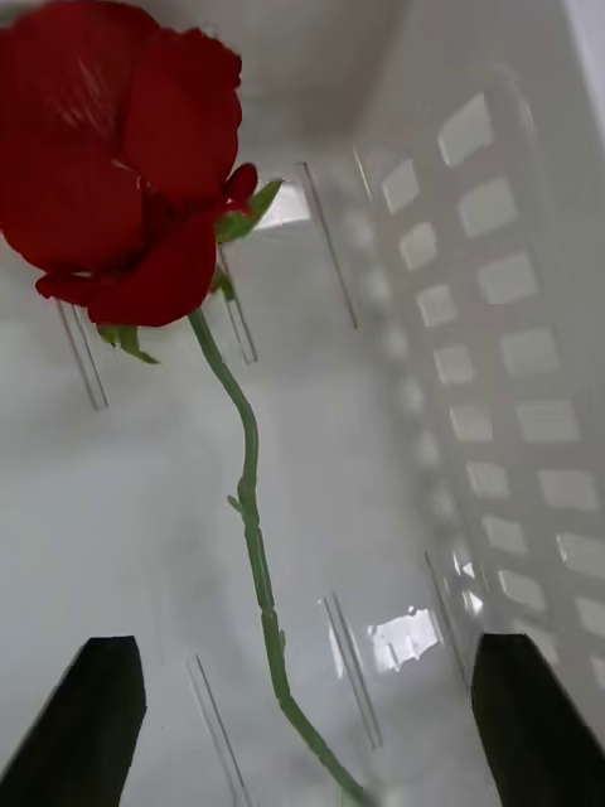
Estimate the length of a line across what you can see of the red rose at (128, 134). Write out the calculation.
Real size ≈ 8.0 cm
Edge pixels: (128, 6), (128, 325)
Apparent size = 325 - 6 = 319 px
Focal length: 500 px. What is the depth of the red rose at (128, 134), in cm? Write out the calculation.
Depth = focal length · real size / apparent size = 500 · 8.0 / 319 = 12.5 cm
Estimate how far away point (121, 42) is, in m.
0.121
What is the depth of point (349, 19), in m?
0.162
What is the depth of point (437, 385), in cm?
21.3
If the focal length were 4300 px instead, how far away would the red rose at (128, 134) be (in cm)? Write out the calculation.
Depth = focal length · real size / apparent size = 4300 · 8.0 / 319 = 107.8 cm
